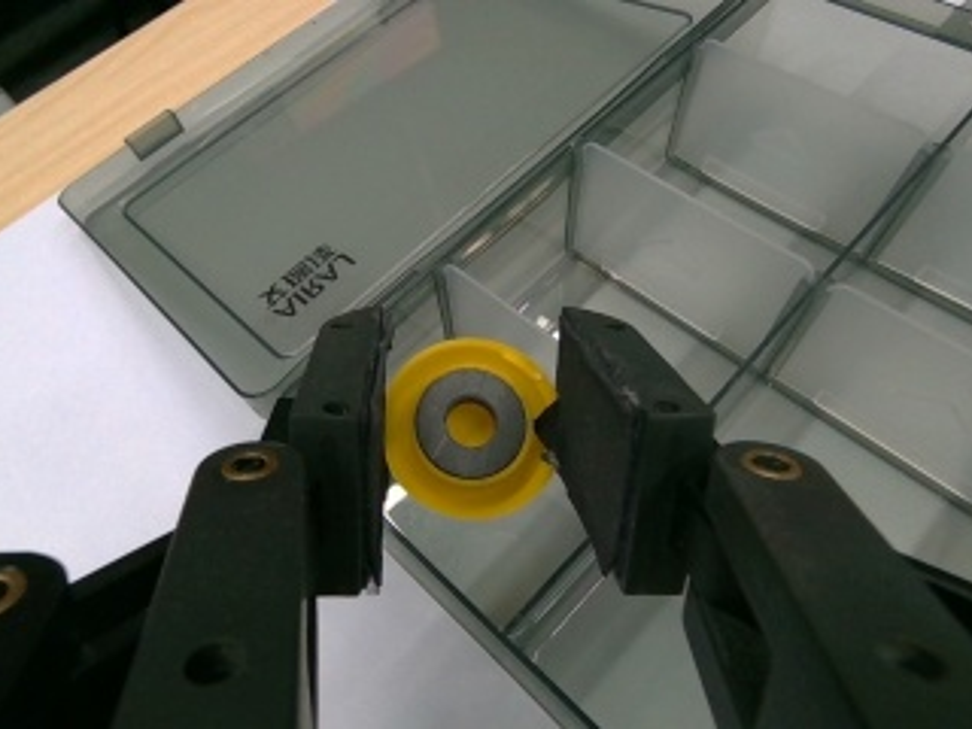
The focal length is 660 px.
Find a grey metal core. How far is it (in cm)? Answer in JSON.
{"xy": [469, 387], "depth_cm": 9.6}
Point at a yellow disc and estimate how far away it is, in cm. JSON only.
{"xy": [487, 496], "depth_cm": 9.3}
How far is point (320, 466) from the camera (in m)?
0.077
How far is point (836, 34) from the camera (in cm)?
19.1
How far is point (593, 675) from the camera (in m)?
0.141
